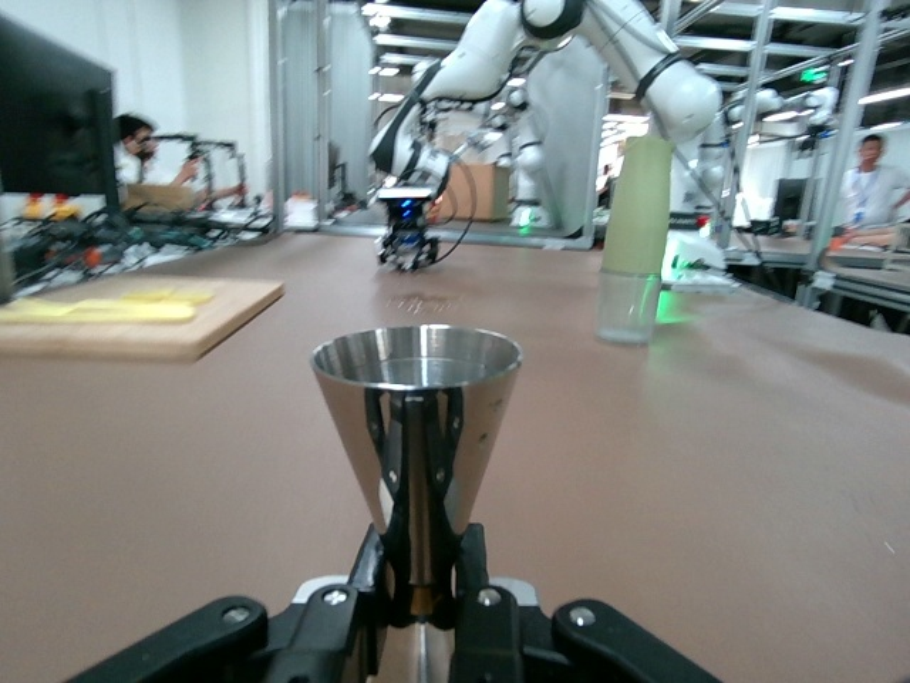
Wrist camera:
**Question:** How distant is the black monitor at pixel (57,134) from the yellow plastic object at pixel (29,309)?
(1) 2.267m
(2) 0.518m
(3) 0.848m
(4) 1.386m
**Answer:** 3

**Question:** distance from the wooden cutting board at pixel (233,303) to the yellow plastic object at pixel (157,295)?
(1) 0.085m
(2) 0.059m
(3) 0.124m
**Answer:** 1

